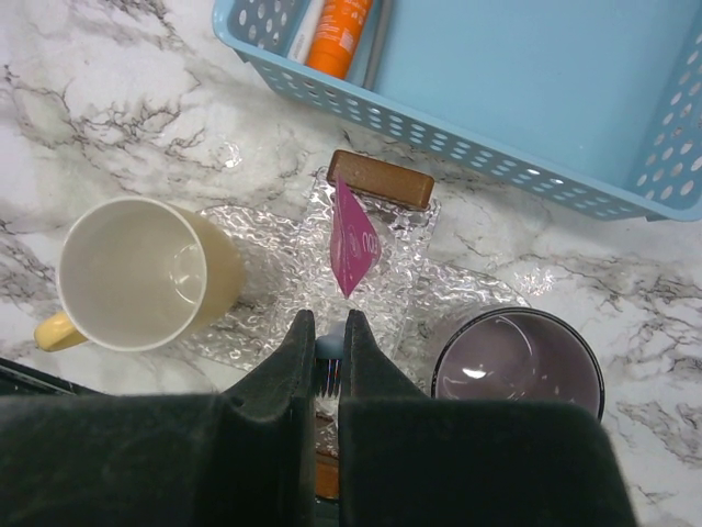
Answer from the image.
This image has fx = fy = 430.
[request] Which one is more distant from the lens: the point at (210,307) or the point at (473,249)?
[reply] the point at (473,249)
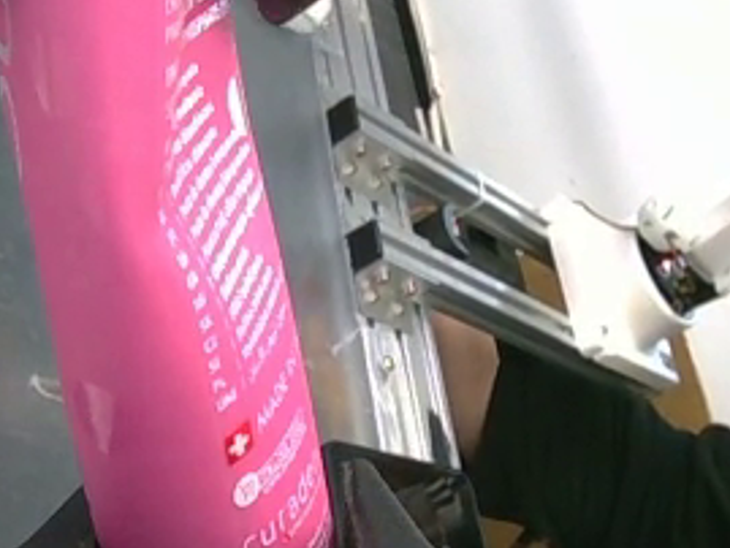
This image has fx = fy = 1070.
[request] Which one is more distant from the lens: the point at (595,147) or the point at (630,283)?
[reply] the point at (595,147)
